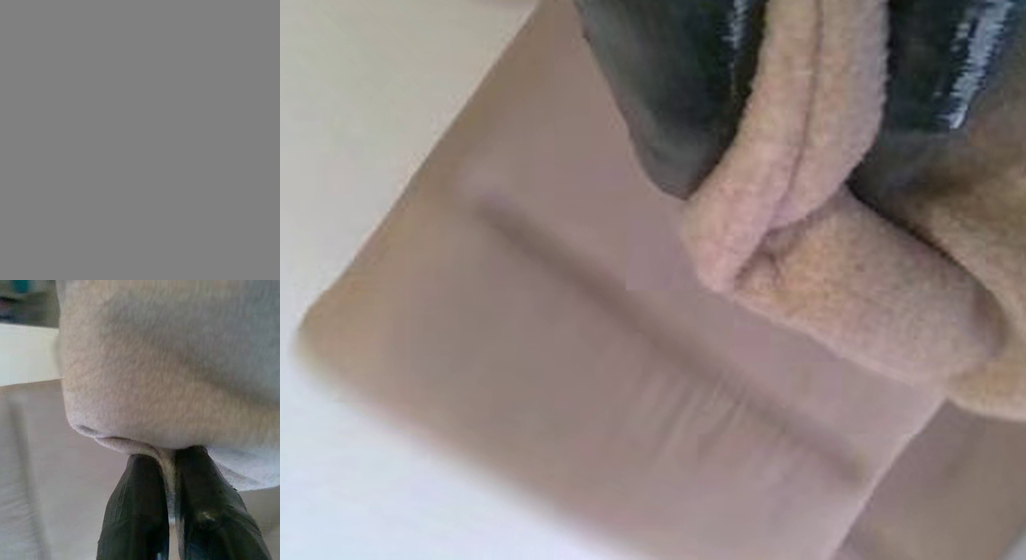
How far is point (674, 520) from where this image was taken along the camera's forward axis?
92.6 centimetres

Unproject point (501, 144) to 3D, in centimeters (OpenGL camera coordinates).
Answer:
(-13.7, 12.5, -84.9)

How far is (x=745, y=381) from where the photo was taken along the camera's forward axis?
0.93 m

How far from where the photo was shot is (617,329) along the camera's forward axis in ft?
2.92

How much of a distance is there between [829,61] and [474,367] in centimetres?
82.3

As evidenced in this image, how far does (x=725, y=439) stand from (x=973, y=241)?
851 mm

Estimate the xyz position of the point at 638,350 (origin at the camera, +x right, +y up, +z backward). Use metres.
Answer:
(-0.011, -0.068, -0.895)

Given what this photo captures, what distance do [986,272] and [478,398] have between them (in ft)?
2.63

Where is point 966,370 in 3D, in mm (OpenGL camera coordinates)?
(36, -10, -101)

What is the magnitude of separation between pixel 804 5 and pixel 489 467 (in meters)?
0.87

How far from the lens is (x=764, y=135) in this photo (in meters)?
0.07

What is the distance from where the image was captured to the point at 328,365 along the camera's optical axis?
0.87 meters

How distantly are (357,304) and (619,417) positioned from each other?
0.882ft

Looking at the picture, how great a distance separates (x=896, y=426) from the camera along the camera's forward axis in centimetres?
98.1

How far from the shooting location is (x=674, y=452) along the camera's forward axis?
3.003 feet

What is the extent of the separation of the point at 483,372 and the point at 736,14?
82.6cm

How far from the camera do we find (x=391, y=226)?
0.90 metres

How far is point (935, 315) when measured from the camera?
8.8cm
